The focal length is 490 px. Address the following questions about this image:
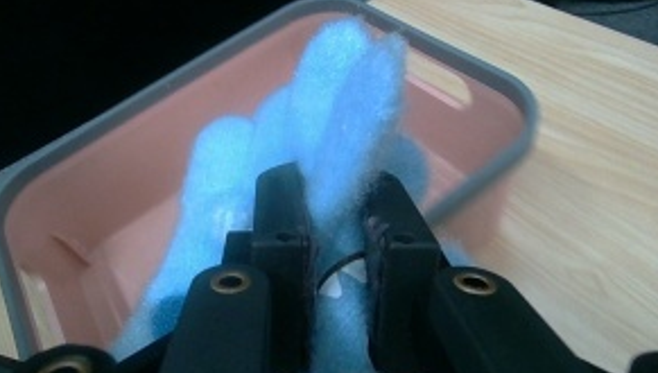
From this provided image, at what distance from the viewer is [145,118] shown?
313 millimetres

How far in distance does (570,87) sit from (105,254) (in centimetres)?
35.4

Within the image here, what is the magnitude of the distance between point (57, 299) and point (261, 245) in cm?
25.5

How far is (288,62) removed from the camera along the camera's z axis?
1.179ft

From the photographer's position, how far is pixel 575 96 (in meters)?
0.364

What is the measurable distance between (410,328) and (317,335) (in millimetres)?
15

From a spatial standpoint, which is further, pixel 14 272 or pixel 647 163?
pixel 647 163

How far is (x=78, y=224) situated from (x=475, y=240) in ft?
0.838

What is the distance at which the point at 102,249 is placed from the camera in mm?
337

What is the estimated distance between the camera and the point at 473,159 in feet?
1.027

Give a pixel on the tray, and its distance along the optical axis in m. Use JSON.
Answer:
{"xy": [521, 107], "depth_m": 0.252}

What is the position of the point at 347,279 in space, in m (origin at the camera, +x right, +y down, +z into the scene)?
(0.003, 0.016, 0.087)

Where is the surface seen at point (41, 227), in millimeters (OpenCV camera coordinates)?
(-184, 26, 297)

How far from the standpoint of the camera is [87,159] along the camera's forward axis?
30.2cm

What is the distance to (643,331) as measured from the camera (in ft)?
0.850

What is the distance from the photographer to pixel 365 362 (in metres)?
0.080

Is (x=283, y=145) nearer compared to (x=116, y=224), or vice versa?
(x=283, y=145)

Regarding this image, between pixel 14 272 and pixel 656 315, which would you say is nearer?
pixel 14 272

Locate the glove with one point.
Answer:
(326, 107)
